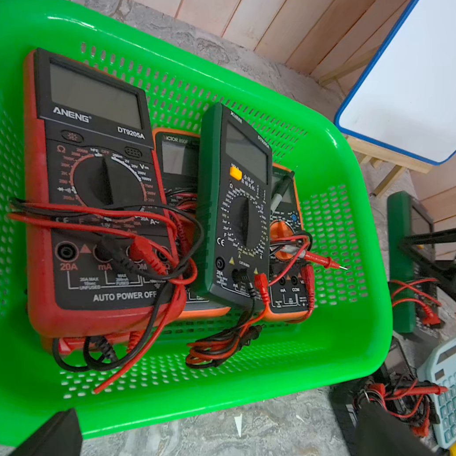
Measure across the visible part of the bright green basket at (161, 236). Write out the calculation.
Real size ≈ 26.8 cm
Edges: (125, 429), (196, 56)
Apparent size = √((196 − 125)² + (429 − 56)²) = 380 px
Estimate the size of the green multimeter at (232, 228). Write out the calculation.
Real size ≈ 16.6 cm
Edges: (229, 305), (238, 115)
Apparent size = √((238 − 229)² + (305 − 115)²) = 190 px
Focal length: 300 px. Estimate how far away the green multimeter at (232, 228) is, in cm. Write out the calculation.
Distance from the camera = focal length × real size / apparent size = 300 × 16.6 / 190 = 26.2 cm
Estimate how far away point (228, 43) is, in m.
0.441
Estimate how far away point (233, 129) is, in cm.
27.3
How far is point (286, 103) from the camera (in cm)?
30.8
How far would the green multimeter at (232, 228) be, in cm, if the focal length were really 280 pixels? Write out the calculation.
Distance from the camera = focal length × real size / apparent size = 280 × 16.6 / 190 = 24.5 cm
